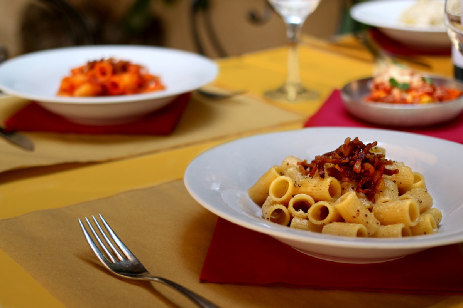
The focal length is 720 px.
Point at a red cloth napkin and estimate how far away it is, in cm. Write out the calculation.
Position in the image: (64, 126)
Edge pixels: (4, 123), (181, 116)
Span in pixels = √((181 − 4)² + (123 − 116)²) = 177 px
Actual span ≈ 19.9 cm
Depth = focal length × actual span / span in pixels = 720 × 19.9 / 177 = 80.9 cm
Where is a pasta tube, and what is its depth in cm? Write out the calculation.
Position in the image: (397, 212)
Edge pixels: (372, 212), (419, 212)
Span in pixels = 419 − 372 = 47 px
Actual span ≈ 3.6 cm
Depth = focal length × actual span / span in pixels = 720 × 3.6 / 47 = 55.1 cm
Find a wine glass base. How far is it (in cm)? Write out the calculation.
Position in the image: (291, 94)
Edge pixels: (264, 94), (319, 94)
Span in pixels = 319 − 264 = 55 px
Actual span ≈ 7.2 cm
Depth = focal length × actual span / span in pixels = 720 × 7.2 / 55 = 94.3 cm
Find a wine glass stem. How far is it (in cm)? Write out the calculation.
Position in the image: (293, 53)
Edge pixels: (293, 23), (293, 84)
Span in pixels = 84 − 23 = 61 px
Actual span ≈ 7.9 cm
Depth = focal length × actual span / span in pixels = 720 × 7.9 / 61 = 93.2 cm
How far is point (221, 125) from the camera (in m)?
0.833
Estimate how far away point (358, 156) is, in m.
0.591
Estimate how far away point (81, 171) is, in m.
0.720
